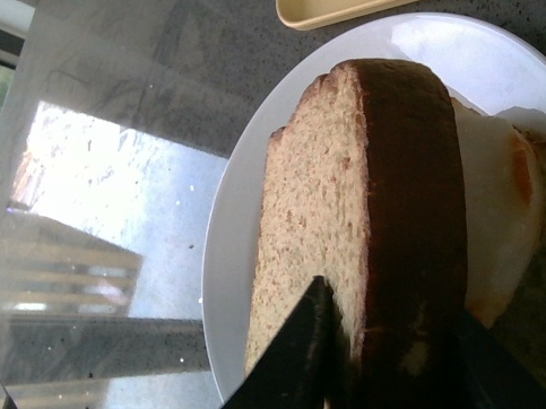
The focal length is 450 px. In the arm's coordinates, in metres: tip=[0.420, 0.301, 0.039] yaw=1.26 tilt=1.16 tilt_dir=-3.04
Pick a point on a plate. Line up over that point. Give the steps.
Plate: at (496, 75)
Spot straight below the gripper: (376, 289)
Offset right in the image ≈ 0.019 m
Offset up in the image ≈ 0.083 m
Image right, in the arm's axes = (cos(yaw), sin(yaw)) = (cos(1.26), sin(1.26)) = (0.306, 0.952)
Image up, in the arm's axes = (-sin(yaw), cos(yaw)) = (-0.952, 0.306)
Move = offset right * image right + offset up * image up = 0.019 * (0.306, 0.952) + 0.083 * (-0.952, 0.306) = (-0.073, 0.043) m
New position = tip + move = (0.420, 0.301) + (-0.073, 0.043) = (0.347, 0.344) m
Length of the move = sqrt((-0.073)^2 + 0.043^2) = 0.085 m
Lined up already (within 0.02 m)? 0.085 >= 0.02, so no
